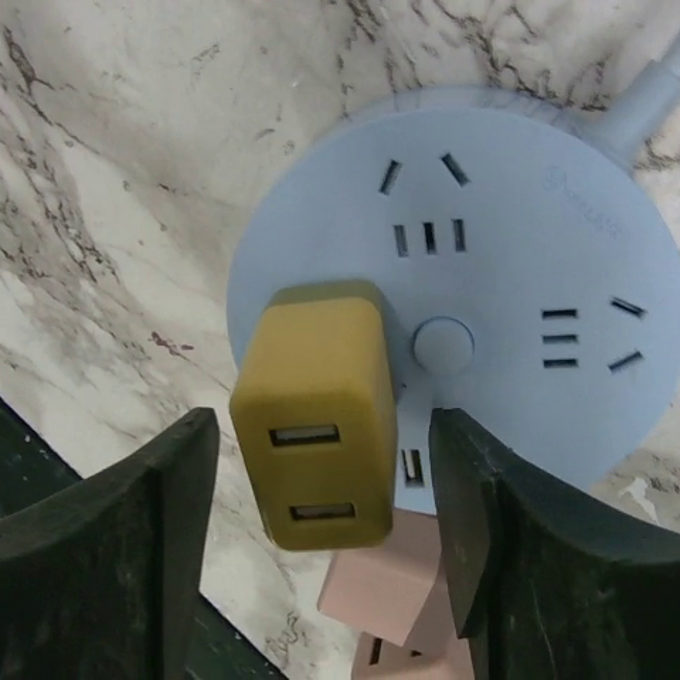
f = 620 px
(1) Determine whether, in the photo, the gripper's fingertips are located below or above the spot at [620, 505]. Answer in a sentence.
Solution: In the photo, the gripper's fingertips are above the spot at [620, 505].
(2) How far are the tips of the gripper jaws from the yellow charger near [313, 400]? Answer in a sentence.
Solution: The gap between the jaw tips and the yellow charger near [313, 400] is about 46 millimeters.
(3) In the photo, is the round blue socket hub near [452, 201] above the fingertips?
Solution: Yes.
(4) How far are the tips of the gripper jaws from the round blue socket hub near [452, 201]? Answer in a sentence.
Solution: The gap between the jaw tips and the round blue socket hub near [452, 201] is about 59 millimeters.
